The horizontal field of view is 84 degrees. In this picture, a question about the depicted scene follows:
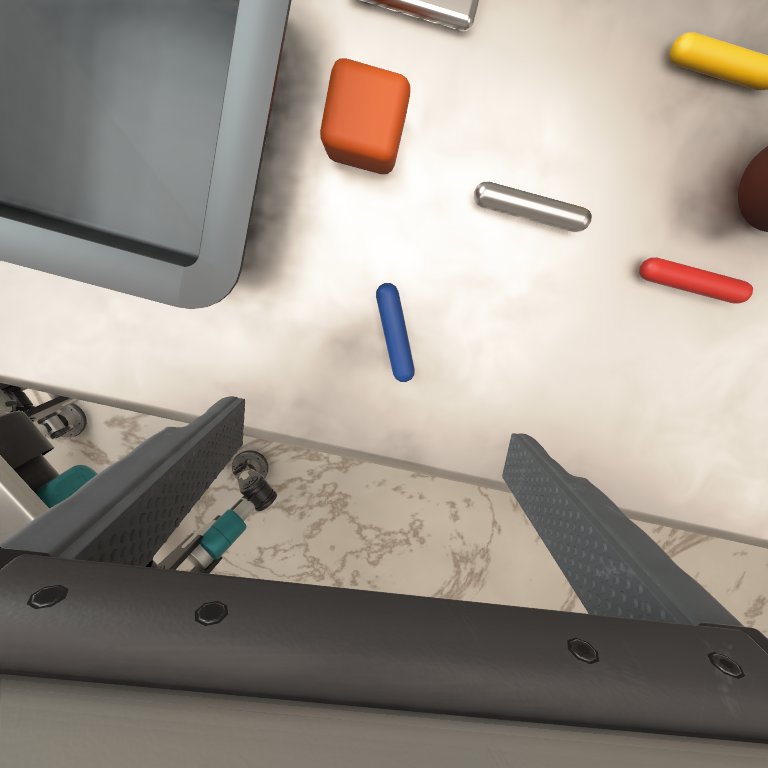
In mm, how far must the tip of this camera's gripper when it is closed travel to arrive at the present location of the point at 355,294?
160

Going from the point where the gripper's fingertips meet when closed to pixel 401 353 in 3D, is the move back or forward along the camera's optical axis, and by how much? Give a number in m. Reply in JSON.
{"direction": "forward", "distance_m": 0.120}

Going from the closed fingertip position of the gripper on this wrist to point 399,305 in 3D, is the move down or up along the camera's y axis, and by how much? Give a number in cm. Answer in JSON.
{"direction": "up", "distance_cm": 8.6}

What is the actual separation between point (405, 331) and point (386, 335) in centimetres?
1.5

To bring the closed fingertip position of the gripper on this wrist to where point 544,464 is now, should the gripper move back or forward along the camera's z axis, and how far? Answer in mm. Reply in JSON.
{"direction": "back", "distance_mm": 34}

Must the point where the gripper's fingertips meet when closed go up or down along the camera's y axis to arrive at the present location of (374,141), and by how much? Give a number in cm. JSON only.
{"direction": "up", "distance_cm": 17.6}

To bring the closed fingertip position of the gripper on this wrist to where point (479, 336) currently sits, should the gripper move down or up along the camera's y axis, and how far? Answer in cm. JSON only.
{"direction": "up", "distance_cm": 6.5}

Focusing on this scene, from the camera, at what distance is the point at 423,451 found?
0.367 meters

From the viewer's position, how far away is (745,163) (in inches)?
12.35

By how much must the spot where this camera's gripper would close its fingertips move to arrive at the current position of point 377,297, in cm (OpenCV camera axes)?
(-0.2, -9.2, 11.3)

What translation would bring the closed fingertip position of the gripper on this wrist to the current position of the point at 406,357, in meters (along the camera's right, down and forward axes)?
(0.021, -0.047, 0.122)

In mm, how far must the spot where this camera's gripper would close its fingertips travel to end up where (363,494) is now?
1076

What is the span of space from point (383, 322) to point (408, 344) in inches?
1.02

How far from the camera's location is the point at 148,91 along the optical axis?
0.293m

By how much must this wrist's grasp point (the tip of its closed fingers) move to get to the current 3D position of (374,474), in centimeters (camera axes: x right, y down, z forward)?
(-2.4, 23.6, 101.7)

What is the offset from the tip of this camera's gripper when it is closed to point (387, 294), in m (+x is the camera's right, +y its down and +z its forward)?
(0.006, -0.094, 0.109)

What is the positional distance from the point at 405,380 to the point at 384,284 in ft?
0.249

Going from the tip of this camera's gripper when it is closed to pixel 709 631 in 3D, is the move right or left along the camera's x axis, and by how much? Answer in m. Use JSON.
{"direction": "right", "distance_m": 0.061}

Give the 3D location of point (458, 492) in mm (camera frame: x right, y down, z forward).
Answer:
(219, 319, 1243)

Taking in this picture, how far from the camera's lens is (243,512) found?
931mm
